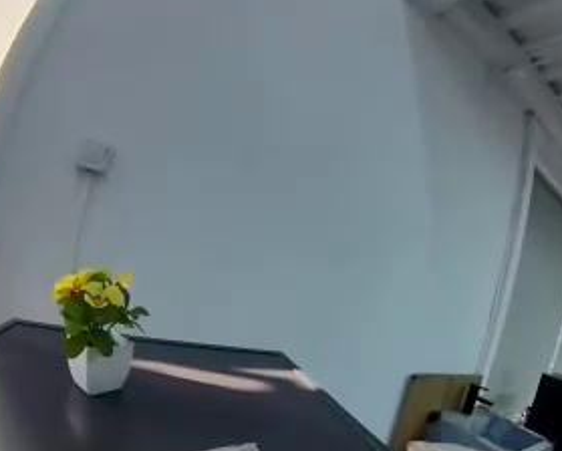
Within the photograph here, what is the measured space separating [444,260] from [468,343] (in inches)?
21.09

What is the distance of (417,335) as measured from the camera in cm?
120.1

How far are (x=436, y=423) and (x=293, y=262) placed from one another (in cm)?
109.0

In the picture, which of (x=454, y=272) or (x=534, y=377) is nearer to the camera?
(x=454, y=272)

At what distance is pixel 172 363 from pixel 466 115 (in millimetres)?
1616

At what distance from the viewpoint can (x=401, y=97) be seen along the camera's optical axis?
1201 millimetres

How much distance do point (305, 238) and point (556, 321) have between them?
284.1cm

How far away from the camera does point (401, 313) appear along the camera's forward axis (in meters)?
1.169

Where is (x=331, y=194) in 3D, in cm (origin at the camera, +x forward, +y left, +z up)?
(107.0, -17.3, 11.2)

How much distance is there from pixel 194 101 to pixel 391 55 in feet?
2.682

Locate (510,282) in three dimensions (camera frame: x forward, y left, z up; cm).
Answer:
(145.6, -134.2, -28.0)

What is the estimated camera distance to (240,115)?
0.977m

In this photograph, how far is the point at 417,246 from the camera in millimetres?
1207

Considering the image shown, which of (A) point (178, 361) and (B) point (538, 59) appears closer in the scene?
(A) point (178, 361)

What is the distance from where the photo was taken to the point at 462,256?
4.339 ft

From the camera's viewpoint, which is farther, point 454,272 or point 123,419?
point 454,272

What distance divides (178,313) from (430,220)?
106.3 cm

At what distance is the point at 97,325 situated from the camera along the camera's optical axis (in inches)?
12.94

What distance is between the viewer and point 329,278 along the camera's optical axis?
3.462 ft

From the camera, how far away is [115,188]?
0.847 meters

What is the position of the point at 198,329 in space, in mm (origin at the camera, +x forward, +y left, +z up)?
(895, 261, -308)

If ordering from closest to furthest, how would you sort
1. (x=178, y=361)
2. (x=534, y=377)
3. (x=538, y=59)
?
(x=178, y=361) < (x=538, y=59) < (x=534, y=377)

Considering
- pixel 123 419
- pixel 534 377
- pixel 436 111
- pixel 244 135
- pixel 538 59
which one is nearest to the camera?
pixel 123 419
